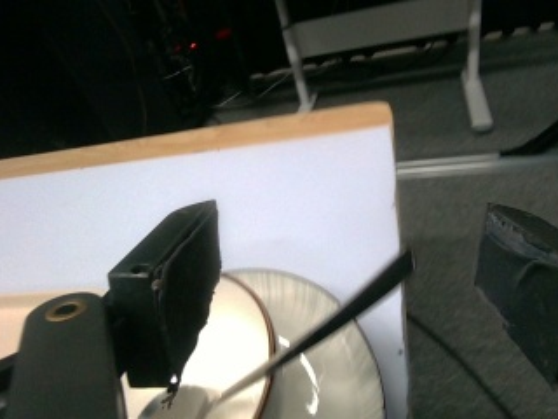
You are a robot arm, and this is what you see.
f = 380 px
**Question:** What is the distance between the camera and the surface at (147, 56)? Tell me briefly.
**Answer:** Looking through the camera, the surface at (147, 56) is about 60.4in away.

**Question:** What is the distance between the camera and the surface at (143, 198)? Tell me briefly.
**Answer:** Looking through the camera, the surface at (143, 198) is about 16.8in away.

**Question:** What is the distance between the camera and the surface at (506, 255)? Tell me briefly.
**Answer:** Looking through the camera, the surface at (506, 255) is about 3.1in away.

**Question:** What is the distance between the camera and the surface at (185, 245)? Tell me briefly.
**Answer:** Looking through the camera, the surface at (185, 245) is about 3.1in away.

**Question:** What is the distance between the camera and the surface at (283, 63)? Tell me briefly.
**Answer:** Looking through the camera, the surface at (283, 63) is about 84.8in away.

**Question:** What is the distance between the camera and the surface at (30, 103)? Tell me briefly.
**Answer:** Looking through the camera, the surface at (30, 103) is about 58.9in away.

